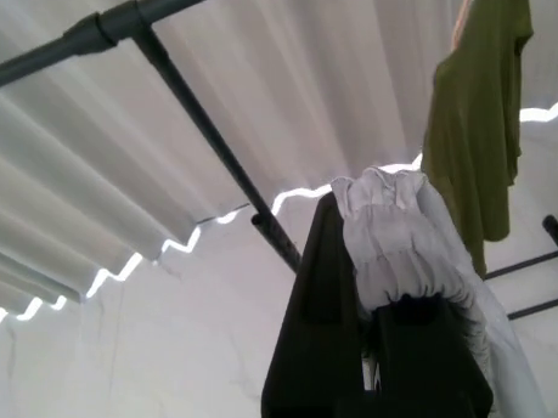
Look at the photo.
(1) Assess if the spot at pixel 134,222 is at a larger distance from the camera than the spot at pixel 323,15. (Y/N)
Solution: Y
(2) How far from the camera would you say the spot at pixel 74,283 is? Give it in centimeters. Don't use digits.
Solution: one hundred eighty-two centimetres
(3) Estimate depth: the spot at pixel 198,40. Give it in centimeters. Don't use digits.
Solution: one hundred nine centimetres
